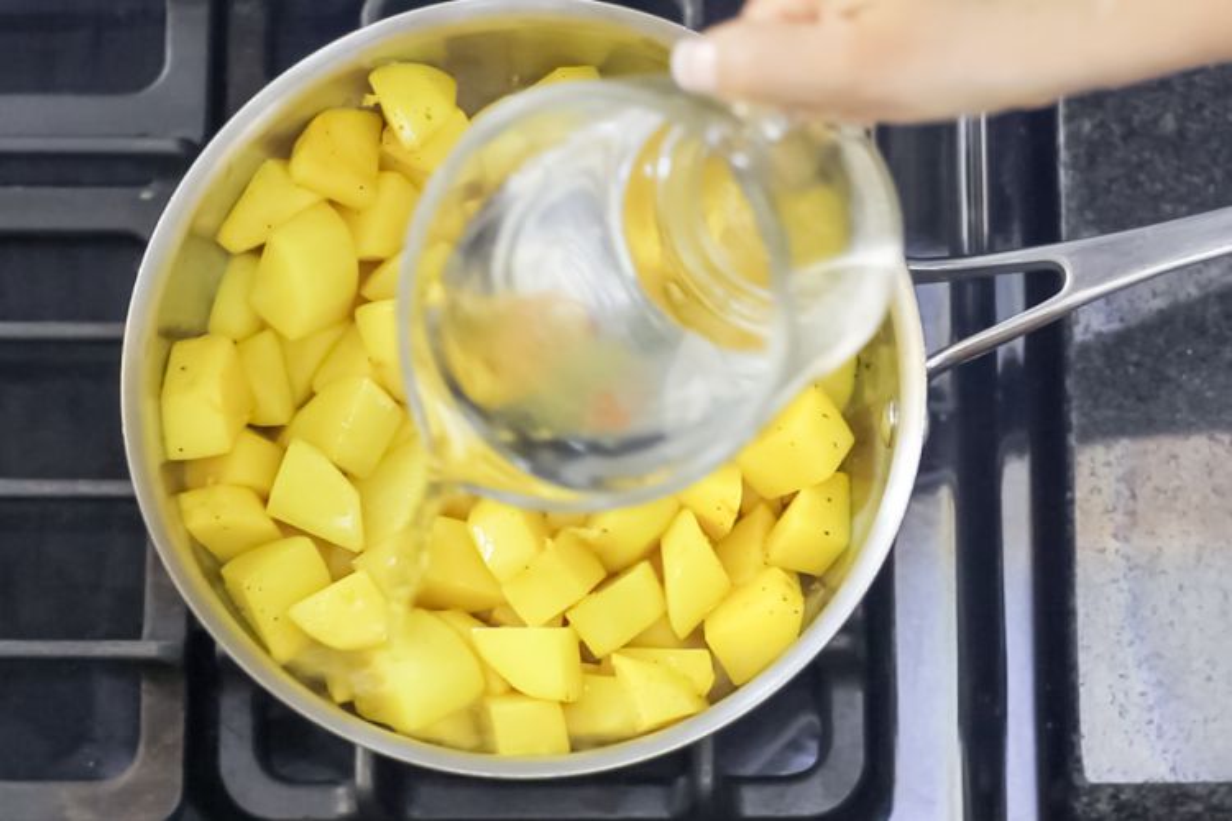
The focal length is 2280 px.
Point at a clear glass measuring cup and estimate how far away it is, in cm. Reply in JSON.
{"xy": [631, 286], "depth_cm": 53.7}
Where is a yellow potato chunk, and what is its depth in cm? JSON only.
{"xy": [306, 273], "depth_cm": 58.4}
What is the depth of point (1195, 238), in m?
0.57
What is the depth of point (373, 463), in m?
0.59
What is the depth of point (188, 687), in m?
0.60
